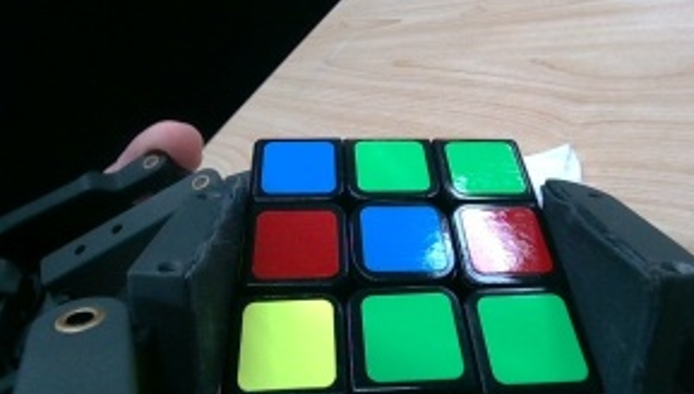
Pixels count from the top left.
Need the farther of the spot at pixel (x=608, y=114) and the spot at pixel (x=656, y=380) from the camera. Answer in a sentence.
Of the spot at pixel (x=608, y=114) and the spot at pixel (x=656, y=380), the one with the larger depth is the spot at pixel (x=608, y=114).
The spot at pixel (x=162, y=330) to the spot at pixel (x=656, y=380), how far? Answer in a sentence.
The 3D distance between the spot at pixel (x=162, y=330) and the spot at pixel (x=656, y=380) comes to 0.066 m.
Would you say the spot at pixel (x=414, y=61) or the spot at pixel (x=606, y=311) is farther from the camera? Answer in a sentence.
Between the spot at pixel (x=414, y=61) and the spot at pixel (x=606, y=311), the object deeper in the scene is the spot at pixel (x=414, y=61).
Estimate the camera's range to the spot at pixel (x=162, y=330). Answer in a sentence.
The camera's distance to the spot at pixel (x=162, y=330) comes out to 0.067 m.
